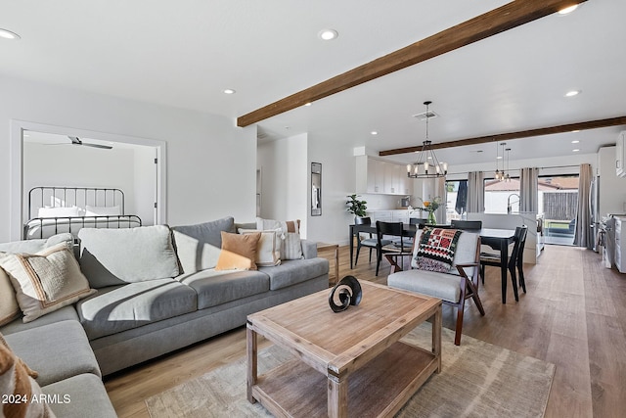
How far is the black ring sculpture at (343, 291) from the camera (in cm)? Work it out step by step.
Endpoints: (345, 276), (345, 310)
Physical span ≈ 22.9 cm
Span in the image = 310 - 276 = 34 px
Focal length ≈ 280 px
Depth = focal length * physical span / span in the image = 280 * 22.9 / 34 = 188.6 cm
